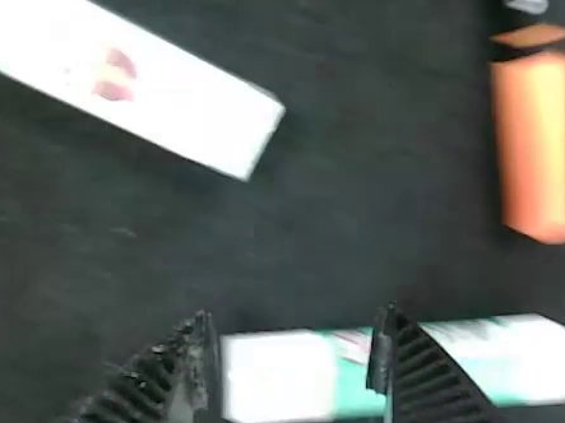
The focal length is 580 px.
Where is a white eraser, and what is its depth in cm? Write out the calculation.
Pixel: (96, 74)
Opposite edges: (70, 104), (113, 12)
Size in pixels = sqrt((113 - 70)^2 + (104 - 12)^2) = 102 px
Physical size: about 1.9 cm
Distance from the camera = focal length * physical size / size in pixels = 580 * 1.9 / 102 = 10.8 cm
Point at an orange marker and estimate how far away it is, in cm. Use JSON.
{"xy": [536, 138], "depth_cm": 13.0}
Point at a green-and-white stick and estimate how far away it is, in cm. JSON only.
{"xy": [478, 361], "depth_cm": 14.0}
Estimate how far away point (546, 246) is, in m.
0.147
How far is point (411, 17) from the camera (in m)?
0.123
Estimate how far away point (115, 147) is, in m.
0.126
